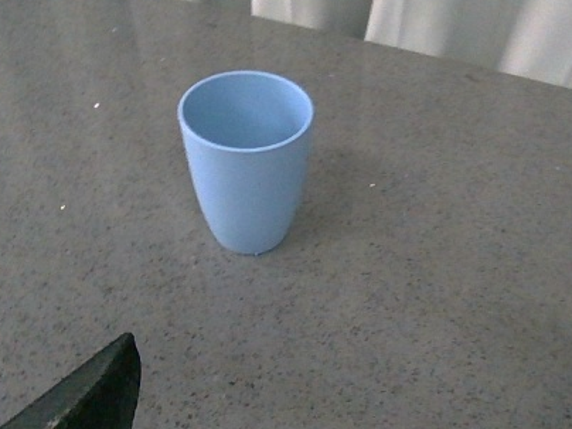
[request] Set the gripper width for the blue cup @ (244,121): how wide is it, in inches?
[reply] 2.7 in
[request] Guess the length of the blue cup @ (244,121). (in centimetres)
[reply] 11.7 cm
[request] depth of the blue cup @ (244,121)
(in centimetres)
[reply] 37.4 cm
